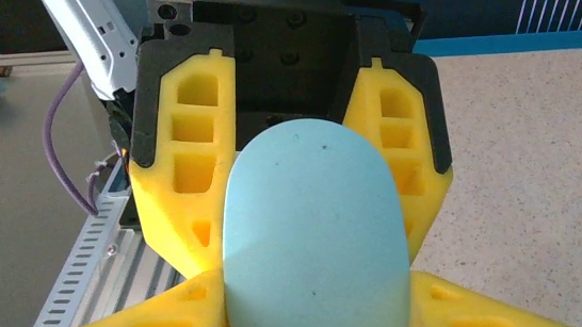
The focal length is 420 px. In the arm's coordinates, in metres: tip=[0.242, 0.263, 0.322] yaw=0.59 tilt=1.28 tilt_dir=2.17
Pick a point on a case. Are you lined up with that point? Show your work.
Case: at (314, 246)
Going straight down, the gripper lands at: (320, 297)
Offset right in the picture ≈ -0.001 m
Offset up in the picture ≈ 0.003 m
Picture right, in the arm's axes = (cos(yaw), sin(yaw)) = (cos(0.59), sin(0.59)) = (0.831, 0.556)
Picture up, in the arm's axes = (-sin(yaw), cos(yaw)) = (-0.556, 0.831)
Move = offset right × picture right + offset up × picture up = -0.001 × (0.831, 0.556) + 0.003 × (-0.556, 0.831) = (-0.002, 0.002) m
New position = tip + move = (0.242, 0.263) + (-0.002, 0.002) = (0.240, 0.265) m
Length of the move = √((-0.002)² + 0.002²) = 0.003 m
Lined up (within 0.02 m)? 0.003 < 0.02, so yes
